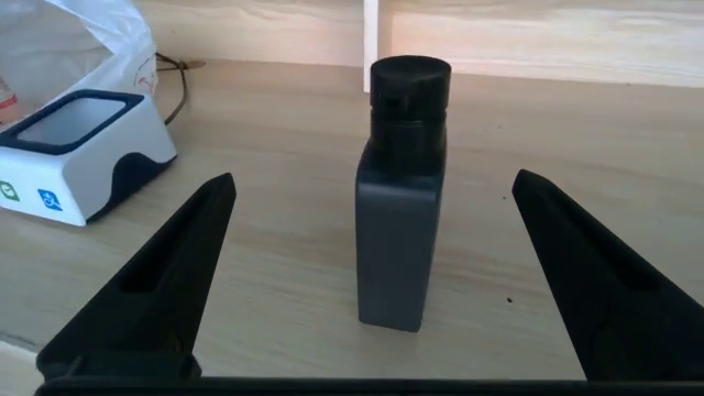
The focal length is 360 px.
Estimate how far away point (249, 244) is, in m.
0.27
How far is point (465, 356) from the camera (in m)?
0.20
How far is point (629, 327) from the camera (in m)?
0.07
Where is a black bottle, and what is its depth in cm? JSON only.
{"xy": [402, 163], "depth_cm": 14.2}
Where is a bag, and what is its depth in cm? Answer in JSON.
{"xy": [77, 43], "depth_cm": 55.8}
